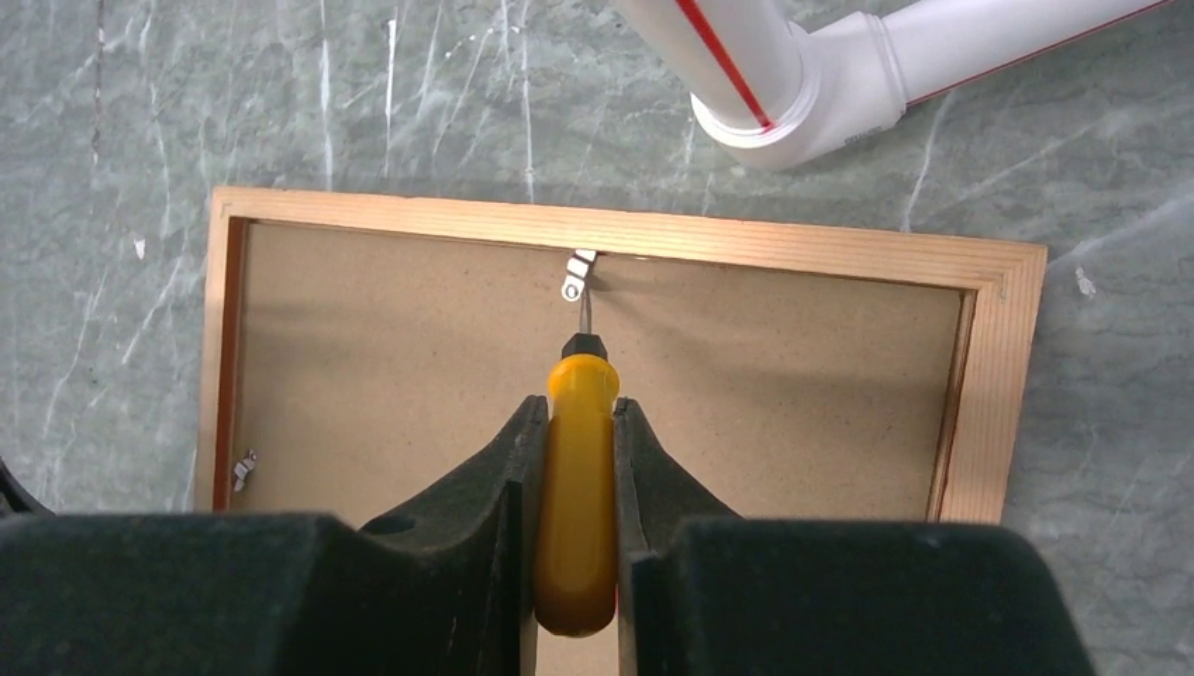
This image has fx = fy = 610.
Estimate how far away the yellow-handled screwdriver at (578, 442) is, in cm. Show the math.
Actual span ≈ 1.2 cm
Edge pixels: (548, 442), (613, 443)
Apparent span = √((613 - 548)² + (443 - 442)²) = 65 px
Distance from the camera = focal length × actual span / apparent span = 610 × 1.2 / 65 = 11.3 cm
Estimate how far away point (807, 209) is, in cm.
19.8
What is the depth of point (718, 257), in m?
0.201
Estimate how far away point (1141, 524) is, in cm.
16.6
